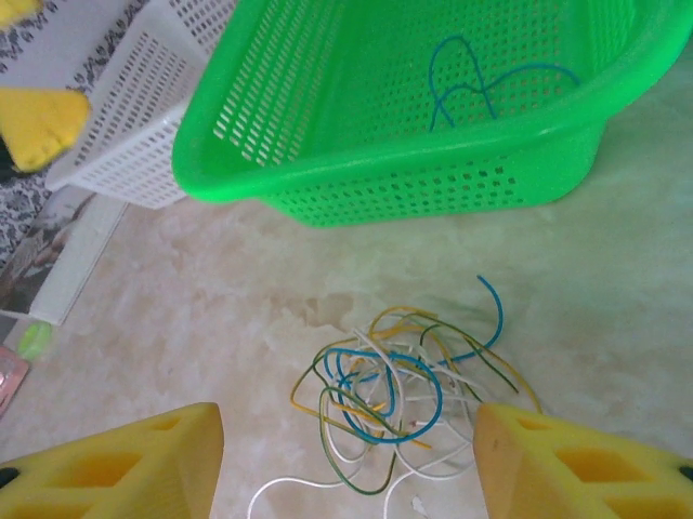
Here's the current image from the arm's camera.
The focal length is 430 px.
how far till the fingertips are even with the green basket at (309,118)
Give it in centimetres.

30.6 cm

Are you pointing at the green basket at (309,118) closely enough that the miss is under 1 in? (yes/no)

No

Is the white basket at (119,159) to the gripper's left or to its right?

Left

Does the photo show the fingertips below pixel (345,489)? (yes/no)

No

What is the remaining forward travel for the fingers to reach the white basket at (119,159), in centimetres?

32.9 cm

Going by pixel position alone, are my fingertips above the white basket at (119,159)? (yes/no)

No

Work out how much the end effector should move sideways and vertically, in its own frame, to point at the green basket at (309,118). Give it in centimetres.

3.1 cm left, then 2.7 cm up

